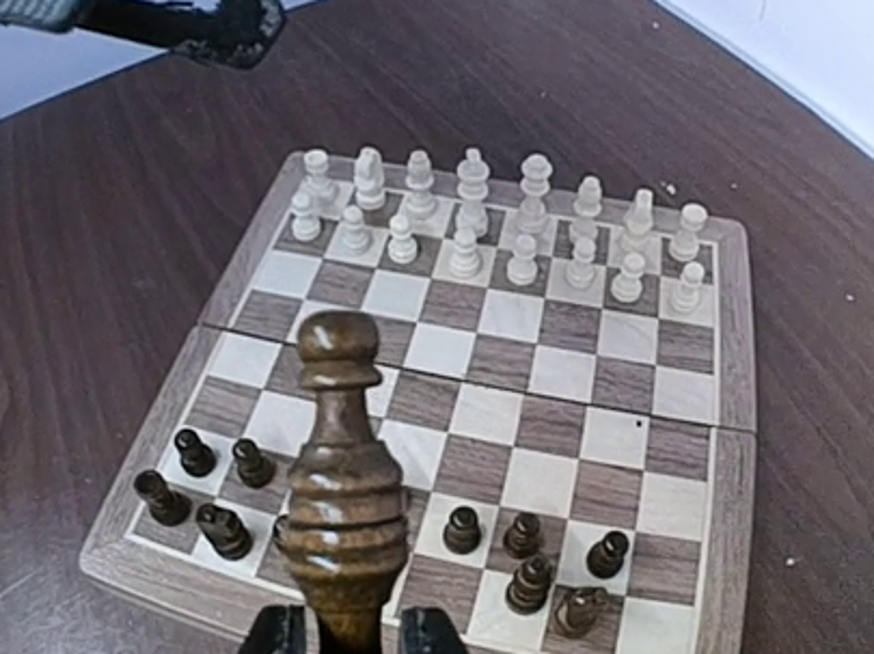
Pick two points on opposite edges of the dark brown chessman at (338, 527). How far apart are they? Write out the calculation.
True size ≈ 1.5 cm
Edges: (285, 527), (406, 527)
Size in pixels = 406 − 285 = 121 px
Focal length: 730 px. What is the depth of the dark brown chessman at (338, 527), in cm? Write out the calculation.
Depth = focal length × true size ÷ size in pixels = 730 × 1.5 ÷ 121 = 9.0 cm
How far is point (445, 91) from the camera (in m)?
0.541
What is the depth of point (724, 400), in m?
0.316
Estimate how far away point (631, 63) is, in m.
0.545
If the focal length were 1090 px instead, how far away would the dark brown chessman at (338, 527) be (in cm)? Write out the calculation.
Depth = focal length × true size ÷ size in pixels = 1090 × 1.5 ÷ 121 = 13.5 cm
